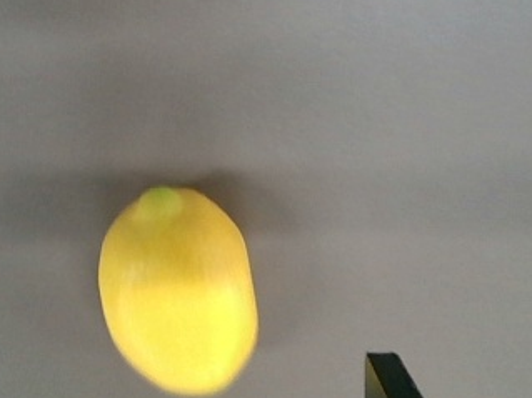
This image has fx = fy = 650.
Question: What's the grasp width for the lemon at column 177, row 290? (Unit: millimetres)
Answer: 60

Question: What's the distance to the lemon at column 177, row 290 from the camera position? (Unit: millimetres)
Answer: 240

